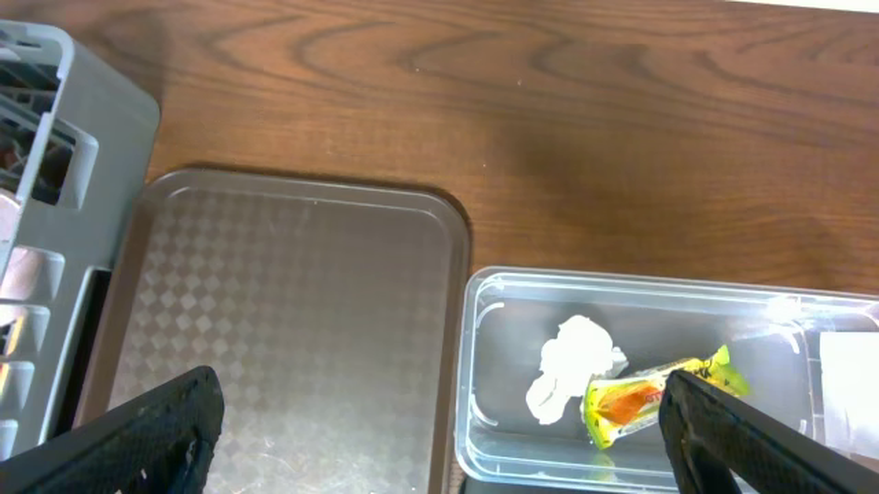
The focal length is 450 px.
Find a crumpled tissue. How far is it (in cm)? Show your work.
Position in the image: (570, 364)
Edges: (526, 398), (608, 334)
Size in pixels = sqrt((608 - 526)**2 + (398 - 334)**2) = 104 px
Actual size ~ 8.5 cm
Distance from the camera = focal length * actual size / size in pixels = 450 * 8.5 / 104 = 36.8 cm
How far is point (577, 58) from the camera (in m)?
0.45
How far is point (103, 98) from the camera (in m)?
0.36
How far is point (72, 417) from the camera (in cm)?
36.2
